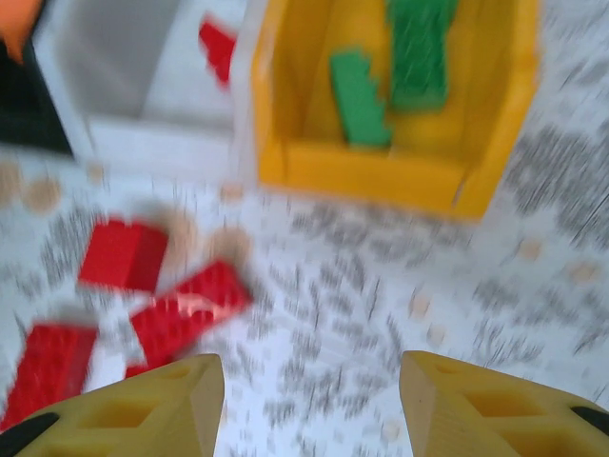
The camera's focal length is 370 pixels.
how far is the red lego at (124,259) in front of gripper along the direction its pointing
~11.2 centimeters
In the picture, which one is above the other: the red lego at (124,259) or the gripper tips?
The red lego at (124,259)
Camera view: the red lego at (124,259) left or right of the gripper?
Left
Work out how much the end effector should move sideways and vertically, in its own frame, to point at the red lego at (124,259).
Left 10.3 centimeters, then down 3.2 centimeters
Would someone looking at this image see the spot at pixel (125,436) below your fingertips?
Yes
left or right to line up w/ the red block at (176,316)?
Left
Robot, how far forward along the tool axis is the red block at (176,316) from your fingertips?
~9.8 centimeters
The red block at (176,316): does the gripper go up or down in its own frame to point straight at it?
Down
